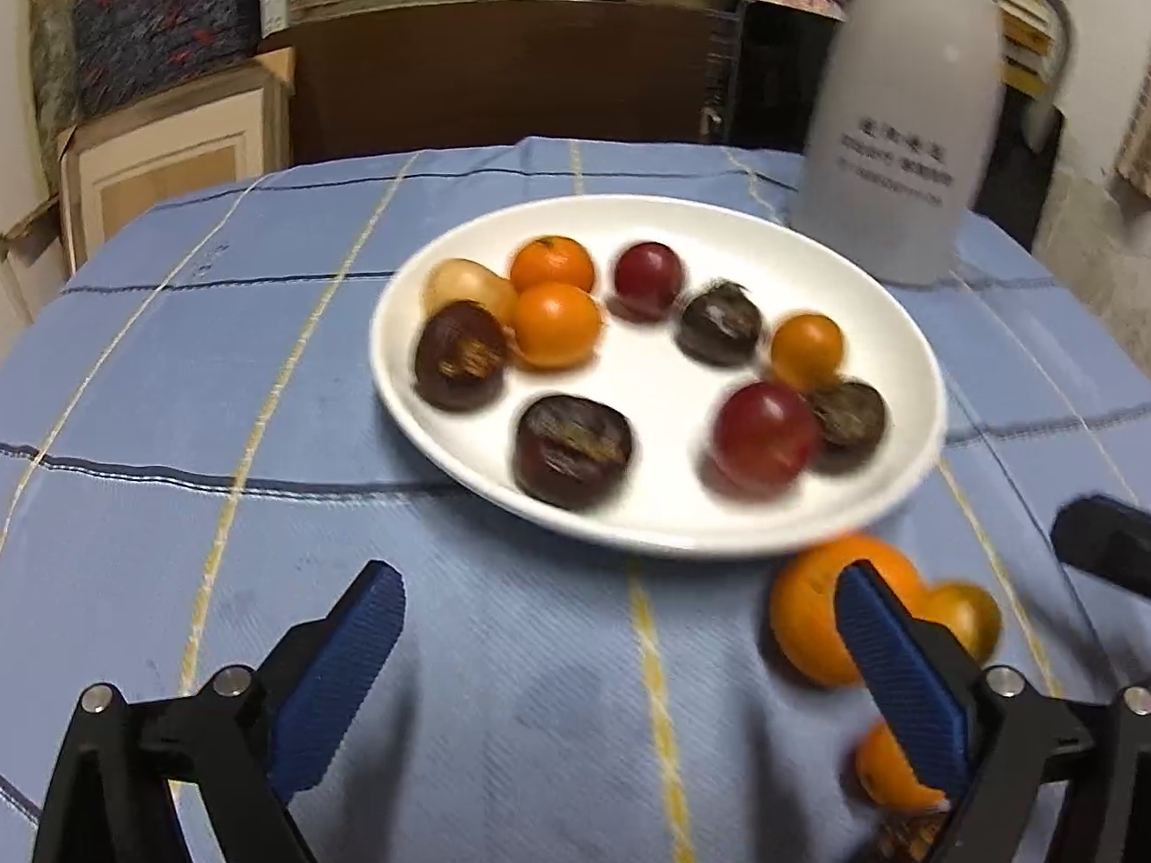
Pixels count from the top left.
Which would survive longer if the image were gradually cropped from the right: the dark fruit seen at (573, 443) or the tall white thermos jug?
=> The dark fruit
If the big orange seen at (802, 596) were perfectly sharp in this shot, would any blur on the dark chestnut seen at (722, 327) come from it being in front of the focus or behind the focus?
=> Behind the focus
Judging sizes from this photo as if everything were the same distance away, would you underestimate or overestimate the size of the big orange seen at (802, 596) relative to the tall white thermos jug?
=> Overestimate
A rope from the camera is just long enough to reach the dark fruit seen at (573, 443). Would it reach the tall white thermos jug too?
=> No
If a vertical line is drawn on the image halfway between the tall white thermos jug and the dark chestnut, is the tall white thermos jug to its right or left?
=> Right
